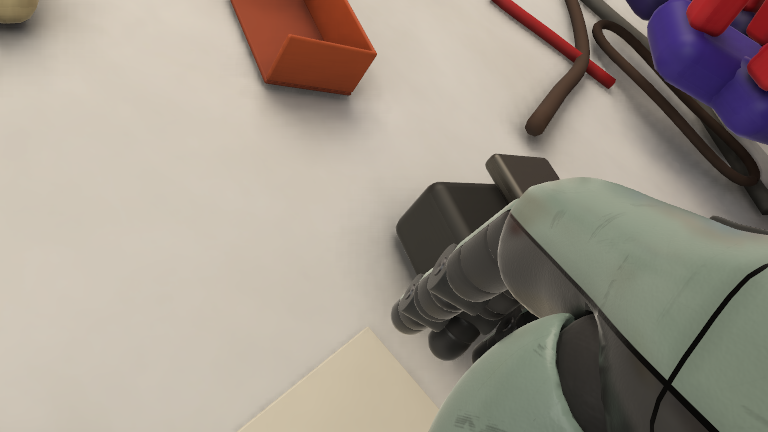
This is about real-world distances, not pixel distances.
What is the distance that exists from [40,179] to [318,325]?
0.13 meters

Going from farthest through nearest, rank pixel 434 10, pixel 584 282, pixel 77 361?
pixel 434 10 > pixel 77 361 > pixel 584 282

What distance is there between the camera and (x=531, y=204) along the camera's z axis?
0.418ft

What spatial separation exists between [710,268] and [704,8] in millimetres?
599

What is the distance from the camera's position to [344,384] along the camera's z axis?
26.5 cm

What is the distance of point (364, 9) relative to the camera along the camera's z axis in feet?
1.64

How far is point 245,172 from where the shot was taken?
0.32 metres

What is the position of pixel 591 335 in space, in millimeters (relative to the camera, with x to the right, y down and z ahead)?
(29, 17, 86)

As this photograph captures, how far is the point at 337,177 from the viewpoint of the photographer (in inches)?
13.84

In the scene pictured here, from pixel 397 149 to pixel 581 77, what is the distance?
0.33m

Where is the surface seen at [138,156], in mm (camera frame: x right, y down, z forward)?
(-114, -28, 286)

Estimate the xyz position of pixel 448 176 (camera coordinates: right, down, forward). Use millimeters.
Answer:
(43, -27, 413)

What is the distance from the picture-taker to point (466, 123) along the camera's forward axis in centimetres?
47.2

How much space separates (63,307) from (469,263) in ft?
0.51

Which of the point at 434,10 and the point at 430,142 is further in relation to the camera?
the point at 434,10

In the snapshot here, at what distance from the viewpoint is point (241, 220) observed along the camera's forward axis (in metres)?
0.29

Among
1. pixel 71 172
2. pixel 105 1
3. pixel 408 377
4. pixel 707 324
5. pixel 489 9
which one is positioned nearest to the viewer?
pixel 707 324

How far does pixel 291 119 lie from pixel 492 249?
23.6 cm

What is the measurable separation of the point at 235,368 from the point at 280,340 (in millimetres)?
25

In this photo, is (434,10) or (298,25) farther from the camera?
(434,10)

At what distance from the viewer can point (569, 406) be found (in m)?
0.08

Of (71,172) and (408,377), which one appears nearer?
(71,172)

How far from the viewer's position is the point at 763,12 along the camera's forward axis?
28.71 inches
